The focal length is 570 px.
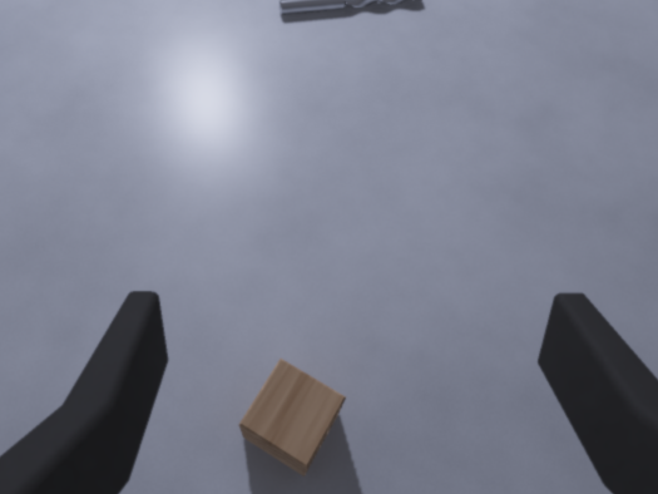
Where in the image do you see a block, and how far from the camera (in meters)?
(291, 416), 0.188 meters

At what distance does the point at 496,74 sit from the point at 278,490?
0.232m

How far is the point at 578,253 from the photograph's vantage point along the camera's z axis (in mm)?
257

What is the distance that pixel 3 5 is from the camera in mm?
303

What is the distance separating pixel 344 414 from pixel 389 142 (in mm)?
133

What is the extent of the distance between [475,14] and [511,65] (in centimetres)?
4.2

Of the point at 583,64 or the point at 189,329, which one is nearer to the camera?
the point at 189,329

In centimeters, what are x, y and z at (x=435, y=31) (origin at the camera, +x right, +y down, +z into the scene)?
(5.9, -12.0, 31.7)

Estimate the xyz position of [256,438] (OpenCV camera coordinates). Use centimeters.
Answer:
(-2.4, 6.4, 19.0)

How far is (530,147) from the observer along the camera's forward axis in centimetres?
28.3

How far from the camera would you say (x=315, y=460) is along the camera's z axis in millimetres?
207

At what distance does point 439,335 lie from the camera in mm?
234

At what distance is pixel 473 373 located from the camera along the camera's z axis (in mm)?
227

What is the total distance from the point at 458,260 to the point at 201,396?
0.122 metres

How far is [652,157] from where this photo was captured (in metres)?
0.286

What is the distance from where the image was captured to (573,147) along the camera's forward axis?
0.935 feet
